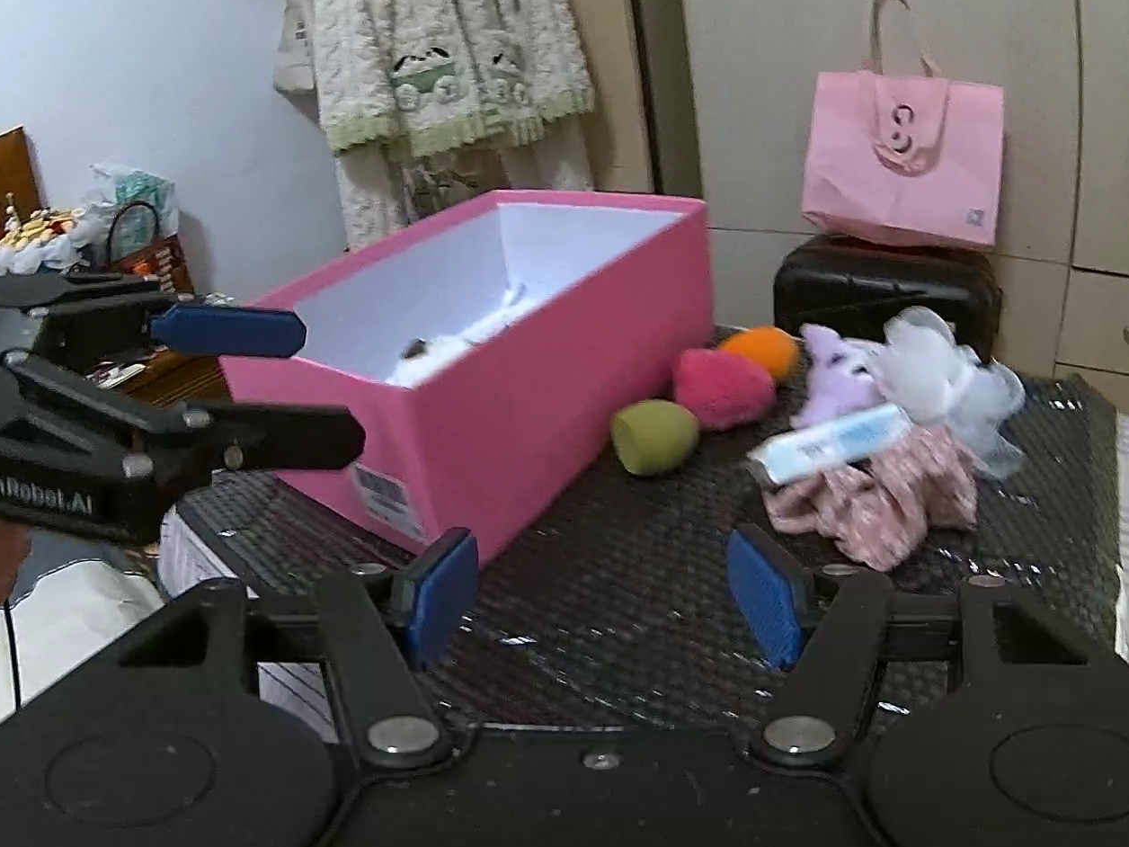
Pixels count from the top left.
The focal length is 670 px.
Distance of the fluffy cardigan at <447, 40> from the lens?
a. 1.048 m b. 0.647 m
a
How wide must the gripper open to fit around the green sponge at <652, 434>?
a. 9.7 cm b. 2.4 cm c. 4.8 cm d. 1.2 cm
c
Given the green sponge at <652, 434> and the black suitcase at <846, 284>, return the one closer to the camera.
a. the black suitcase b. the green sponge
b
